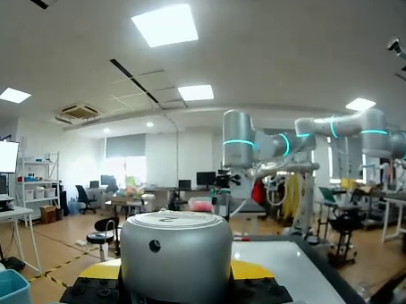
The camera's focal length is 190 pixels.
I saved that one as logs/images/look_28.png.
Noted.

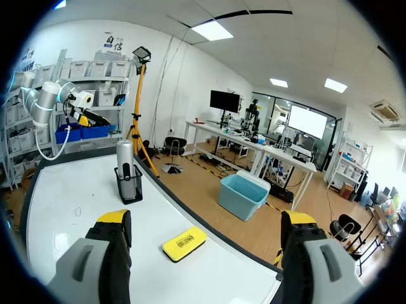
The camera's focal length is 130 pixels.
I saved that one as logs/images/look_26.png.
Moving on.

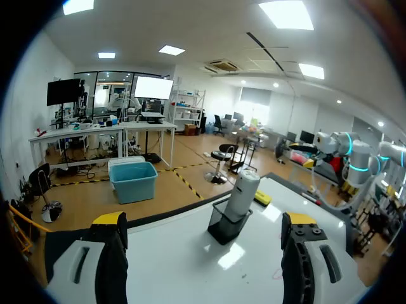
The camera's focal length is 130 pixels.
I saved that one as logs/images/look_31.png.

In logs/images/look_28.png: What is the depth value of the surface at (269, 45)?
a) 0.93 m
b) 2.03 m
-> b)
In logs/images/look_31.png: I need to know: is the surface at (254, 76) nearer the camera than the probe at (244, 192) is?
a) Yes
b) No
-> b)
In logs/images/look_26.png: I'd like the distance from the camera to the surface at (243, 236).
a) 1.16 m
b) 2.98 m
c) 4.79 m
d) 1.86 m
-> a)
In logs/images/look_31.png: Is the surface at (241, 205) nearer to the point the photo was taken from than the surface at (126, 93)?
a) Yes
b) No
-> a)
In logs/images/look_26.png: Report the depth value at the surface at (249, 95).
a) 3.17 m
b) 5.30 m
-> b)
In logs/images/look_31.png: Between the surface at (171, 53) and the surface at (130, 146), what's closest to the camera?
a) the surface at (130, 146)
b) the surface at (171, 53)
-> a)
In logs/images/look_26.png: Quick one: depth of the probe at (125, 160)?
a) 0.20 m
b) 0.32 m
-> b)
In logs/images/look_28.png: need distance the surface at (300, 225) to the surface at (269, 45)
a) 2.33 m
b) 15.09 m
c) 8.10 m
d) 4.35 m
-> a)
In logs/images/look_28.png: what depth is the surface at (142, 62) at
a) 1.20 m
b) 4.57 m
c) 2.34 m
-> c)
